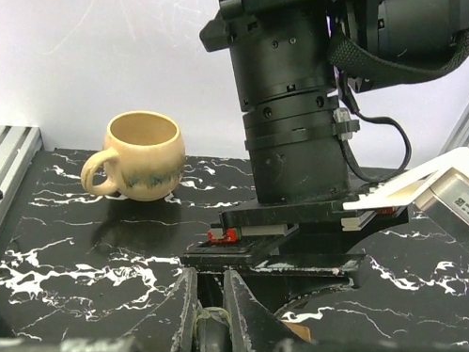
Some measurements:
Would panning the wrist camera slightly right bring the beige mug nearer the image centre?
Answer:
no
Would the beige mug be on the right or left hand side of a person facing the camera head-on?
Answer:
right
